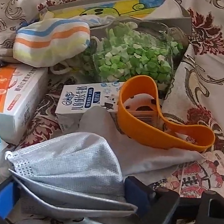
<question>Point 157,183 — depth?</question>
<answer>about 17.0 cm</answer>
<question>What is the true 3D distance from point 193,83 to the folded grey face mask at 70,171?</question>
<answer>about 19.1 cm</answer>
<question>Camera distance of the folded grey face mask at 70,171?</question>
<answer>about 12.7 cm</answer>
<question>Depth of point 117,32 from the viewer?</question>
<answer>about 31.9 cm</answer>
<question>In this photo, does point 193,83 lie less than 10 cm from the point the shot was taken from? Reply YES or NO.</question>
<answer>NO</answer>
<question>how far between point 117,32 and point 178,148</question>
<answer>about 21.4 cm</answer>
